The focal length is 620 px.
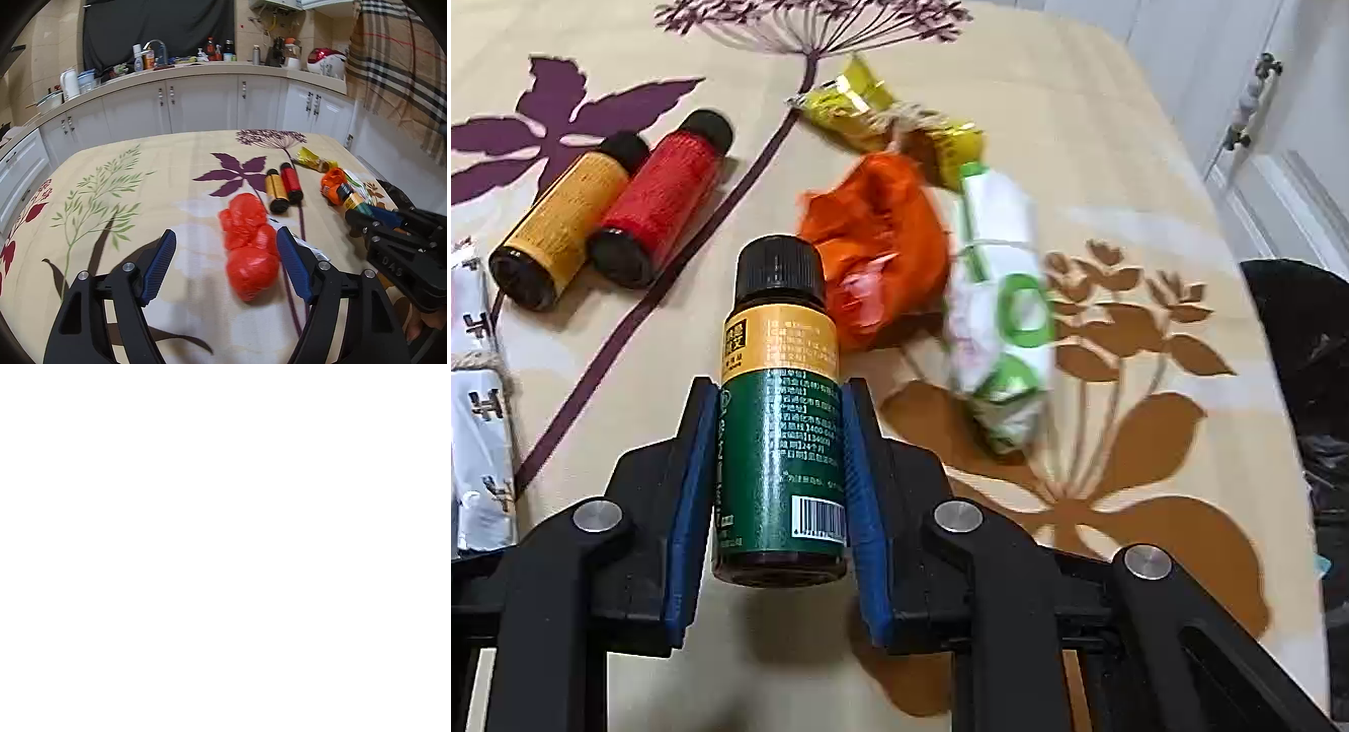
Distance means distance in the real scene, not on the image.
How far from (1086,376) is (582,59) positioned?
10.05 inches

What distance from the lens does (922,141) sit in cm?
20.6

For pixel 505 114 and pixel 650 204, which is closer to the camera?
pixel 650 204

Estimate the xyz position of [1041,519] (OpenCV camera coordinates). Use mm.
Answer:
(36, 39, 151)

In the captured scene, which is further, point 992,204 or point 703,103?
point 703,103

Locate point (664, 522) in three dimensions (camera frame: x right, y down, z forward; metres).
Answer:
(-0.031, 0.023, 0.081)

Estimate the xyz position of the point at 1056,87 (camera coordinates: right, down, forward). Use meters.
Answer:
(0.078, -0.125, 0.267)

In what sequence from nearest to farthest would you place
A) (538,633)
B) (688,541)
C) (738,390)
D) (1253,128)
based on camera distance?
1. (538,633)
2. (688,541)
3. (738,390)
4. (1253,128)

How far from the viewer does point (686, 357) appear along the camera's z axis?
16.2 centimetres

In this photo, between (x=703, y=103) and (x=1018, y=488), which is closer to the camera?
(x=1018, y=488)

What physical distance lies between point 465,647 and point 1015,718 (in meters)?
0.068

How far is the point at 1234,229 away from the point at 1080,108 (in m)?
0.463

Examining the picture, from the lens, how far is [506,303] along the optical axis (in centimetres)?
15.8

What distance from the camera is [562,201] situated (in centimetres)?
15.7

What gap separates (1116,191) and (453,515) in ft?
0.796

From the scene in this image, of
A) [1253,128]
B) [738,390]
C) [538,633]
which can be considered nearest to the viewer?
[538,633]

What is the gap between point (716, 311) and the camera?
0.172m

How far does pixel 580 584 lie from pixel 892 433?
3.94 inches

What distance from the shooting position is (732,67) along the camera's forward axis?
0.247 meters

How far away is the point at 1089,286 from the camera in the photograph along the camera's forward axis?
19.6 cm

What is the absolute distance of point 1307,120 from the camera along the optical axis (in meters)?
0.477

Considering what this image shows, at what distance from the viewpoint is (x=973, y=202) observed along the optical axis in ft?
0.560

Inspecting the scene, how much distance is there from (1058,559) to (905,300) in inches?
3.60
